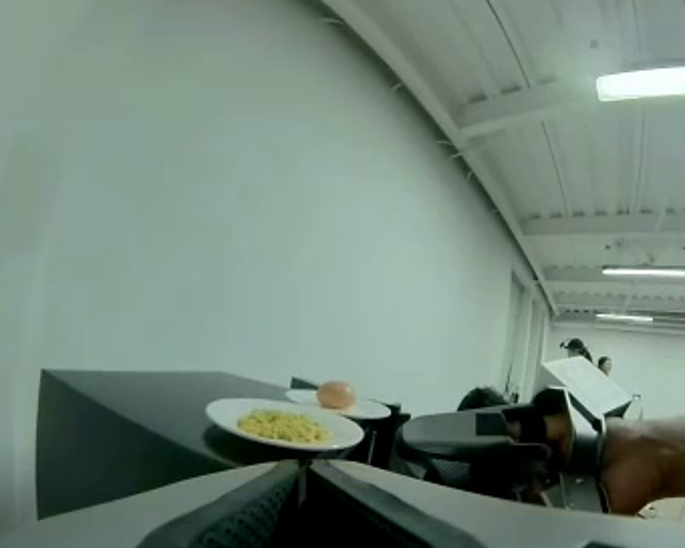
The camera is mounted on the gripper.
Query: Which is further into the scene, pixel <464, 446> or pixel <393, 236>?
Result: pixel <393, 236>
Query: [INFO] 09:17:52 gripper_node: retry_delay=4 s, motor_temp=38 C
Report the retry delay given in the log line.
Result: 4 s
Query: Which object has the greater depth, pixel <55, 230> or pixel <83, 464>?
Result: pixel <55, 230>
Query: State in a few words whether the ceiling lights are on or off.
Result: They are on.
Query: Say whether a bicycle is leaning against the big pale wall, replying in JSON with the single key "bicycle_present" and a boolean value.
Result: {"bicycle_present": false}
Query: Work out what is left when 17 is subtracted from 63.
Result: 46
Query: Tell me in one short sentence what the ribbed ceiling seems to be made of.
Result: The ceiling seems to be made of painted metal panels.
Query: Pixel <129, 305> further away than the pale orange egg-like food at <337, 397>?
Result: yes
